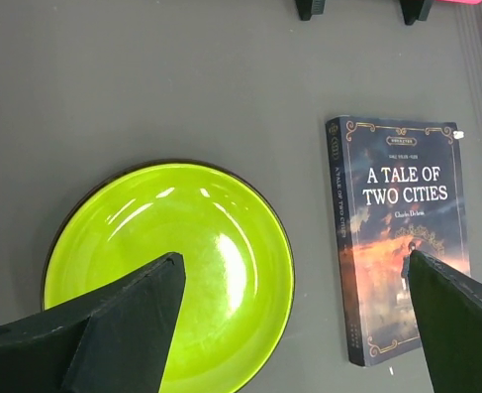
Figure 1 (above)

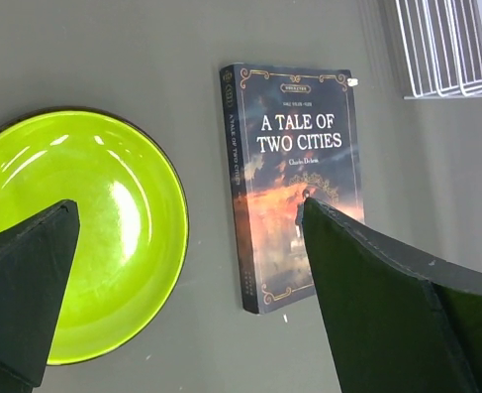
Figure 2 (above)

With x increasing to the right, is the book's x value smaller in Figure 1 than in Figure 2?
No
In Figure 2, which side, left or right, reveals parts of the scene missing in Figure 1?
Right
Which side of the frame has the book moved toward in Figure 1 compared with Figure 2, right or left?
Right
